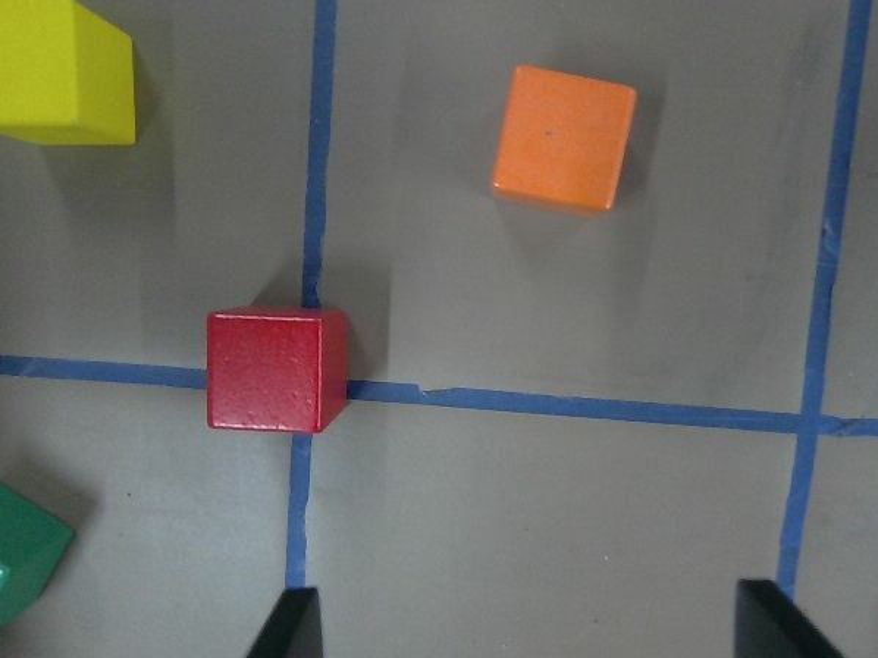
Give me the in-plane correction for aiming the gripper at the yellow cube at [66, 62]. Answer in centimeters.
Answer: left by 17.4, up by 16.0
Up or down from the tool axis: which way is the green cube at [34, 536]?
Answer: down
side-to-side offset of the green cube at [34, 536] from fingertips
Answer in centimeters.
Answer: left by 22.2
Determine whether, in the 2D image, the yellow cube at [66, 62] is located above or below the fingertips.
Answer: above
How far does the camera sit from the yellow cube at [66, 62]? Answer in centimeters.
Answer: 27.0
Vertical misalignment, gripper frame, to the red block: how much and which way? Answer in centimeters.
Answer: up by 3.5
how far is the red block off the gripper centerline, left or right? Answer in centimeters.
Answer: left by 9.3
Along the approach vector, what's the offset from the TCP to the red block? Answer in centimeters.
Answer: 12.9
